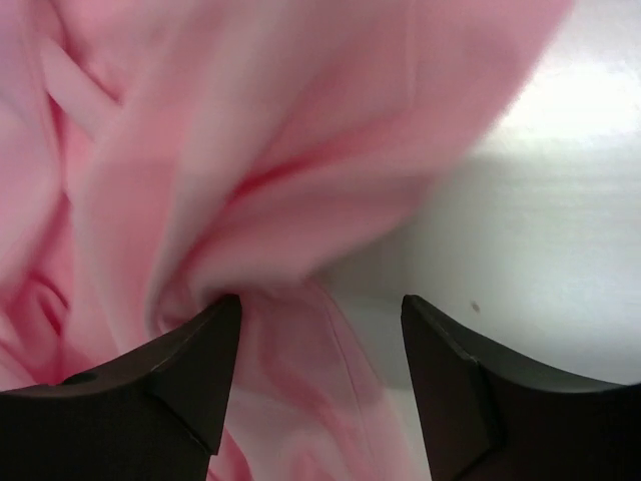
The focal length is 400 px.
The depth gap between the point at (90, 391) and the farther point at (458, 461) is 0.027 meters.
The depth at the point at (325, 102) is 0.128 meters.
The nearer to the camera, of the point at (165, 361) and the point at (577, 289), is the point at (165, 361).
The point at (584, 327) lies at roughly 0.140 meters from the camera.
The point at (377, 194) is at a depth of 0.136 meters.
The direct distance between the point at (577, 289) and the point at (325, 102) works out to 0.108 meters.
